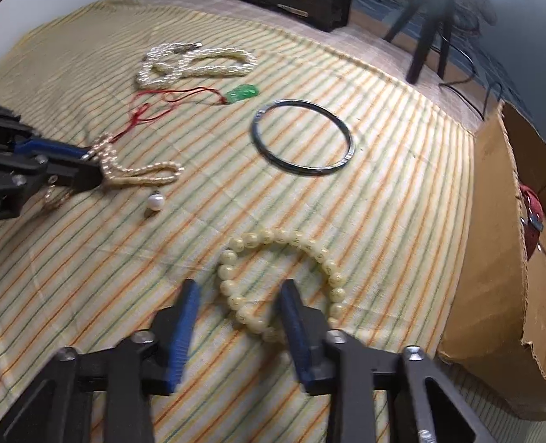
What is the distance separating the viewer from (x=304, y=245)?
134mm

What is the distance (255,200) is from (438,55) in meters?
0.503

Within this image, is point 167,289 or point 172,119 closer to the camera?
point 167,289

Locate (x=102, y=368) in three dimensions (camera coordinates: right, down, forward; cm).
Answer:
(-5.0, 4.5, 5.9)

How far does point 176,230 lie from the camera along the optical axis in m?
0.130

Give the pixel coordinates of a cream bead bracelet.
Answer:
[279,272]

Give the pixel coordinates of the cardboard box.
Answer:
[504, 259]

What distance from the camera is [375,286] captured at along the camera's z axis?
13.2cm

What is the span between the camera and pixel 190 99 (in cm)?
17.7

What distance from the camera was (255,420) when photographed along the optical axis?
95 mm

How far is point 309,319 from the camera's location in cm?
9.2

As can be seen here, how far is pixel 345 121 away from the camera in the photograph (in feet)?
0.622

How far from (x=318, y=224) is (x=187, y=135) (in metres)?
0.099

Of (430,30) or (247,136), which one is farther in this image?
(430,30)

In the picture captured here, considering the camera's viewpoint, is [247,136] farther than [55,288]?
Yes

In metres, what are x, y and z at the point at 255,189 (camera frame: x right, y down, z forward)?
(-0.010, -0.018, 0.148)

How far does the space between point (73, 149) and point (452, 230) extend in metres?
0.258

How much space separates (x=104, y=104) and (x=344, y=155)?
0.187 metres

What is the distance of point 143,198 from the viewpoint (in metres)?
0.135
